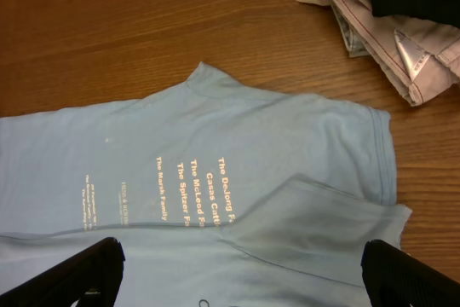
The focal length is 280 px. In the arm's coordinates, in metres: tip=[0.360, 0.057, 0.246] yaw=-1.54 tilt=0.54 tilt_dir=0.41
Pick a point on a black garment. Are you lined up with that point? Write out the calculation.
Black garment: pixel (459, 13)
Spot straight below the gripper: (287, 194)
Error right in the picture ~ 0.139 m
Error up in the picture ~ 0.152 m
Picture right, in the arm's axes = (cos(yaw), sin(yaw)) = (cos(-1.54), sin(-1.54)) = (0.031, -1.000)
Picture up, in the arm's axes = (-sin(yaw), cos(yaw)) = (1.000, 0.031)
Move = error right * picture right + error up * picture up = 0.139 * (0.031, -1.000) + 0.152 * (1.000, 0.031) = (0.156, -0.134) m
Target = tip + move = (0.360, 0.057) + (0.156, -0.134) = (0.516, -0.077) m
Distance to move = sqrt(0.156**2 + (-0.134)**2) = 0.206 m
Lined up (within 0.02 m)? 0.206 >= 0.02, so no
